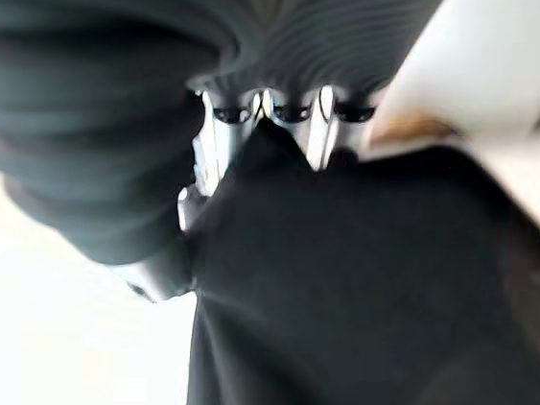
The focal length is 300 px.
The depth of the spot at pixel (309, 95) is 0.103 m.
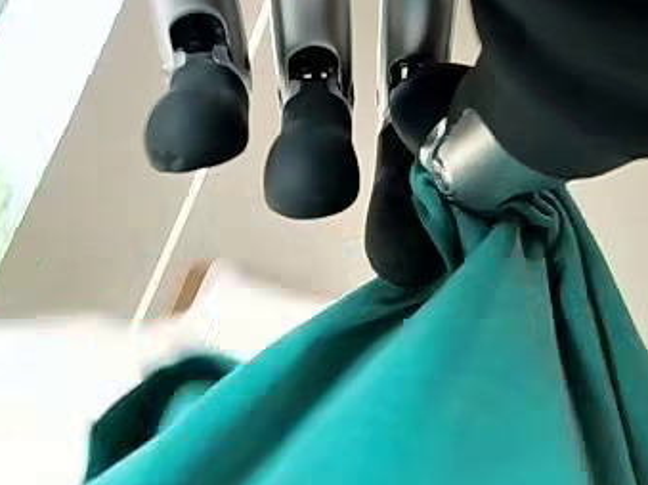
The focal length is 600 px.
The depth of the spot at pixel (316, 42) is 0.144 m.
